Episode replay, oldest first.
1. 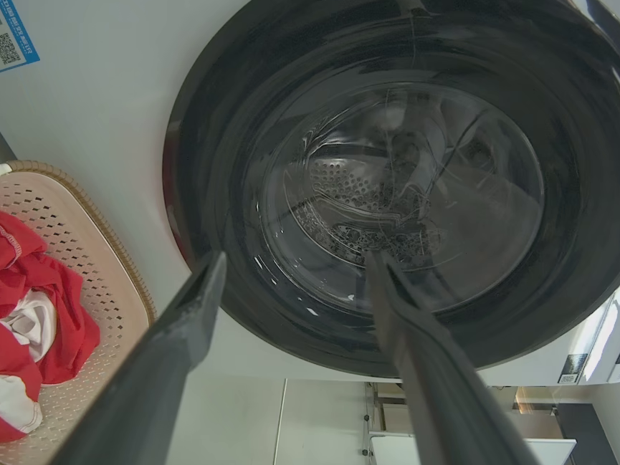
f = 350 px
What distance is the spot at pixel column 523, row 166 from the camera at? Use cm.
Around 34.2 cm

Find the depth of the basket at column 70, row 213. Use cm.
Around 38.4 cm

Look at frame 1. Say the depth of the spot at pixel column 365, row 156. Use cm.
Around 39.8 cm

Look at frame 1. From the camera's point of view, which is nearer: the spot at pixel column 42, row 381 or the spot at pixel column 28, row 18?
The spot at pixel column 28, row 18

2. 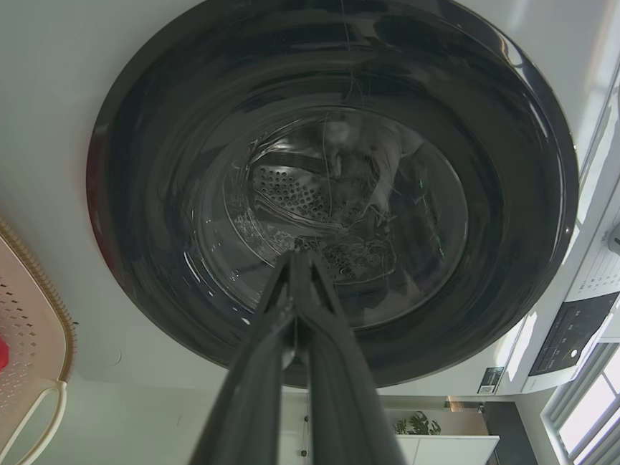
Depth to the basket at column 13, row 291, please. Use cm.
Around 37.9 cm

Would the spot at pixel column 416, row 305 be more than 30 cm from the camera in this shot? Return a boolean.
True

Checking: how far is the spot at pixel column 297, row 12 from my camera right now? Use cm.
Around 26.1 cm

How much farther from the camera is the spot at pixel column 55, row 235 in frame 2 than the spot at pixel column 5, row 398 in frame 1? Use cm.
7.2 cm

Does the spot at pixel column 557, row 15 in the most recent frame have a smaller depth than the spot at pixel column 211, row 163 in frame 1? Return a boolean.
True

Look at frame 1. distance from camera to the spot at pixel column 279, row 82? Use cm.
Around 32.1 cm

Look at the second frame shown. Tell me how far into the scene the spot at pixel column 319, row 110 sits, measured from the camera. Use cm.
Around 32.5 cm

